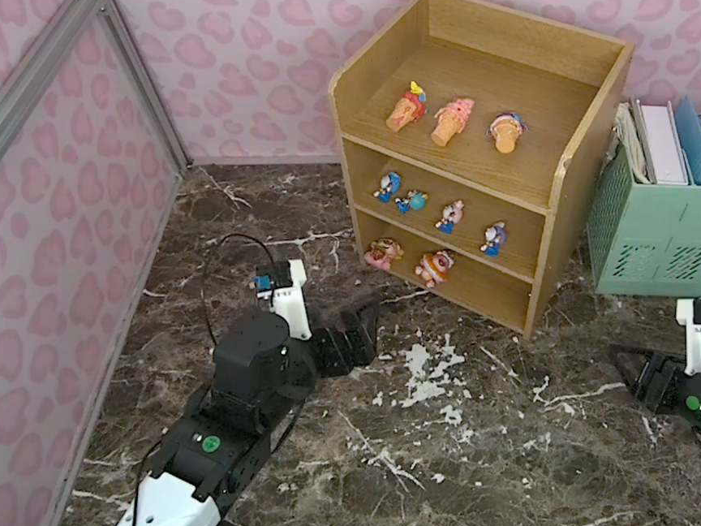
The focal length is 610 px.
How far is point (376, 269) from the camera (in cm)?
105.8
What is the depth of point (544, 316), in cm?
100.7
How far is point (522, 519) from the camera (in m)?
0.807
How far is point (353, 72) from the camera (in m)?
0.790
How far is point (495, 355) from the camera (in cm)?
95.9
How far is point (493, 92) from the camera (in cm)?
87.3
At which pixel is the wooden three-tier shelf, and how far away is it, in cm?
(470, 127), 80.8 cm
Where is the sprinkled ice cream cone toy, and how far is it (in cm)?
(413, 104), 81.3 cm
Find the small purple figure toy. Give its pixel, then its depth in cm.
(495, 234), 86.6 cm
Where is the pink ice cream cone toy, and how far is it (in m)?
(453, 118), 0.790 m
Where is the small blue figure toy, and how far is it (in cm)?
(391, 182), 93.2 cm
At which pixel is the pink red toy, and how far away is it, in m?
(434, 268), 0.999 m
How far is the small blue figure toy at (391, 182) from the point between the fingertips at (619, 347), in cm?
40.6
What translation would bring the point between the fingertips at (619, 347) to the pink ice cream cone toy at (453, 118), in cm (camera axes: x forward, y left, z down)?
-1.9, 22.2, -30.2
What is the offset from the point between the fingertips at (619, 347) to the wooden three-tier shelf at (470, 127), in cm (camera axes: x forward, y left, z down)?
-0.1, 19.9, -29.4
